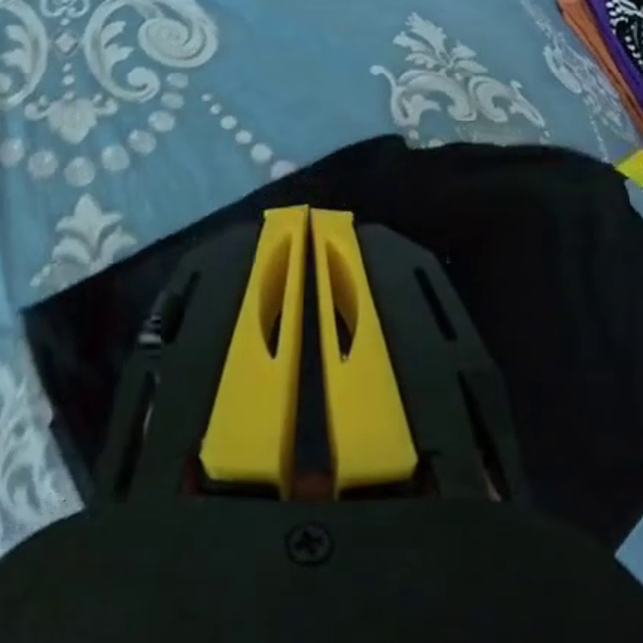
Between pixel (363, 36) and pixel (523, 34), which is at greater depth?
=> Pixel (523, 34).
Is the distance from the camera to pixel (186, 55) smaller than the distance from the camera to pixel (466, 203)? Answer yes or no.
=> Yes.
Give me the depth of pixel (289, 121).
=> Roughly 15 inches.
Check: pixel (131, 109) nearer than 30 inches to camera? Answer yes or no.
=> Yes.
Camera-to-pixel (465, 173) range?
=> Roughly 18 inches.
